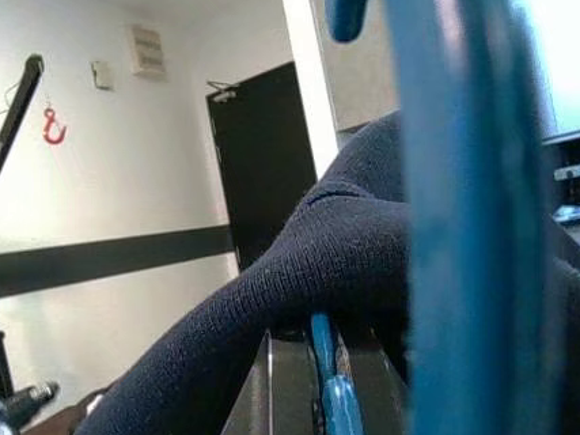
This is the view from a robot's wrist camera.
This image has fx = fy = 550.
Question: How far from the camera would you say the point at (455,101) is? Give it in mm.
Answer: 45 mm

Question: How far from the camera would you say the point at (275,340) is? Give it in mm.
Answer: 80 mm

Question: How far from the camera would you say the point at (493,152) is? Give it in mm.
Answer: 45 mm

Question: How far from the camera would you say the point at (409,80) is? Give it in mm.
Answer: 49 mm

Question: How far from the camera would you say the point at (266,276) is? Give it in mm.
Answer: 88 mm

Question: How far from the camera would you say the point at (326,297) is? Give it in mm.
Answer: 83 mm

